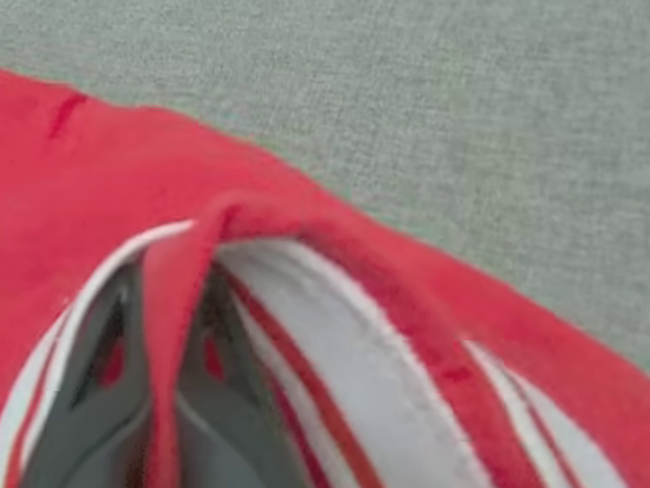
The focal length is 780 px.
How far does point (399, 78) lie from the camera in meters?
0.236

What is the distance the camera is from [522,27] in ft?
0.793

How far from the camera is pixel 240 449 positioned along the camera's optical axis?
72 millimetres

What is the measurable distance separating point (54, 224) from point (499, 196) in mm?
113

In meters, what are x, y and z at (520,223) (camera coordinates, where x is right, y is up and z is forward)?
(0.046, 0.006, 0.206)

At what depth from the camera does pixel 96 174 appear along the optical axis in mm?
203

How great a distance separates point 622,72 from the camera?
0.749 feet

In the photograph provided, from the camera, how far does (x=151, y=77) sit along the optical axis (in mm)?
251

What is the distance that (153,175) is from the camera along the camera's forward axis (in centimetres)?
19.8

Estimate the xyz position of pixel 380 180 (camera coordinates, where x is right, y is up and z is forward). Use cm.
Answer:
(1.4, 1.7, 21.7)

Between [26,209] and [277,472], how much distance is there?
15.2 cm

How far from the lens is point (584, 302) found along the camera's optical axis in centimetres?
19.4

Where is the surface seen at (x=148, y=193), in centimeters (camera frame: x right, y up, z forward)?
(-4.4, 1.2, 19.5)

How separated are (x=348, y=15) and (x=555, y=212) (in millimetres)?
94

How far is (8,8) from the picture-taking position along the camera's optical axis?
0.939ft
